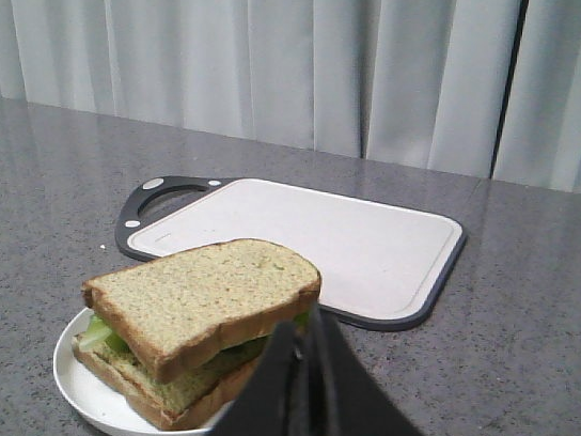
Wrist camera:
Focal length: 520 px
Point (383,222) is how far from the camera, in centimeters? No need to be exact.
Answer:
~59 cm
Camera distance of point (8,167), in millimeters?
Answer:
~752 mm
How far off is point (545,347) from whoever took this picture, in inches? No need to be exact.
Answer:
~16 in
